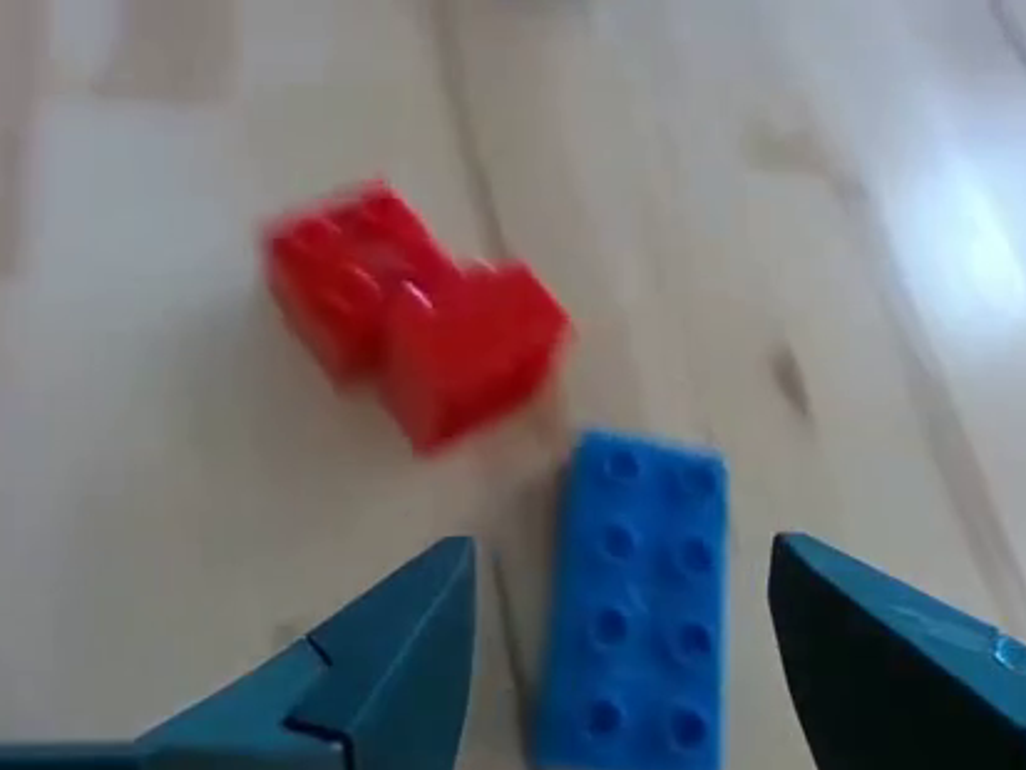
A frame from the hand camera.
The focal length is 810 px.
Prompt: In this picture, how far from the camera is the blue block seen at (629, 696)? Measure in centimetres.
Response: The blue block seen at (629, 696) sits about 14.7 cm away.

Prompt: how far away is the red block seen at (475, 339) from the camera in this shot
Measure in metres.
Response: Maybe 0.154 m.

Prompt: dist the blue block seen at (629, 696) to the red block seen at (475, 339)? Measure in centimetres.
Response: Close to 7.2 cm.

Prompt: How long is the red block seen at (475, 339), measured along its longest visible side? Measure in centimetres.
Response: About 4.1 cm.

